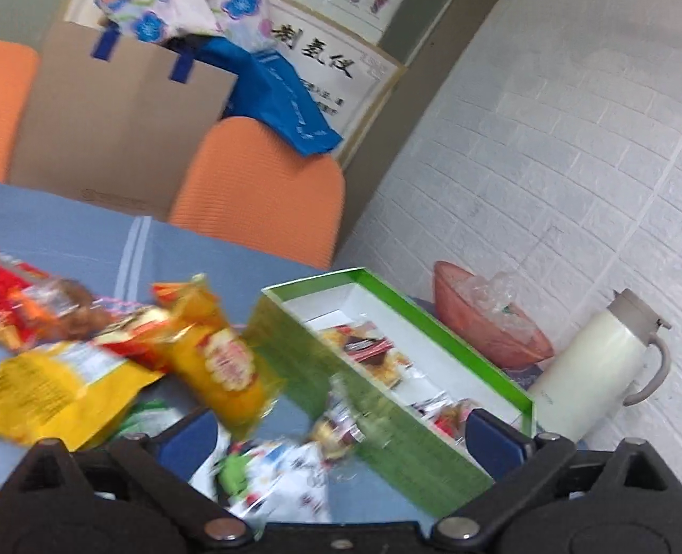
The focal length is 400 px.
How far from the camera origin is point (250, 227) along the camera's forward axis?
2.508ft

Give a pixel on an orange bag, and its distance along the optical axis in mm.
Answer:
(220, 360), 231 mm

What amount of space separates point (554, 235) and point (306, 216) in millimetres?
513

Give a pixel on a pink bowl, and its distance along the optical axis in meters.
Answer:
(486, 326), 0.524 meters

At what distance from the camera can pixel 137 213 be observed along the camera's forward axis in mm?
758

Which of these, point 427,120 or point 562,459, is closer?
point 562,459

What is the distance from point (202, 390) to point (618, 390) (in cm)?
56.3

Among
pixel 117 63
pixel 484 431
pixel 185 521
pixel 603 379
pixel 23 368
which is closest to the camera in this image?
pixel 185 521

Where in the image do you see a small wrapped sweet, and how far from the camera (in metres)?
(337, 428), 0.261 metres

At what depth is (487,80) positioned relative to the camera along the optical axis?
952mm

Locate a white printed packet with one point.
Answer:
(279, 466)

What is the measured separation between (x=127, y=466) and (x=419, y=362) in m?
0.43

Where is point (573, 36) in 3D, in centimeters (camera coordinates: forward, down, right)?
(73.4, -62.8, 57.4)

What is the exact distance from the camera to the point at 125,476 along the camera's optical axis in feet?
0.22

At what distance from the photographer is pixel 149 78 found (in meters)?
0.64

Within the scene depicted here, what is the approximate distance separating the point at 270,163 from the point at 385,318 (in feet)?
1.43

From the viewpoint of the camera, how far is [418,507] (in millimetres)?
275

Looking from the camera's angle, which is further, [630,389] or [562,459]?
[630,389]

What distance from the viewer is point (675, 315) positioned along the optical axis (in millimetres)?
477

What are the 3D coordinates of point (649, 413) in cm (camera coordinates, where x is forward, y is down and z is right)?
(47.2, 20.7, 50.8)

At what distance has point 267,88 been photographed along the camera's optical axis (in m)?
0.71

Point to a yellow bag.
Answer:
(56, 392)

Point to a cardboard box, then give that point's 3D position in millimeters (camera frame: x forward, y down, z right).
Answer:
(120, 127), at (655, -307, -432)
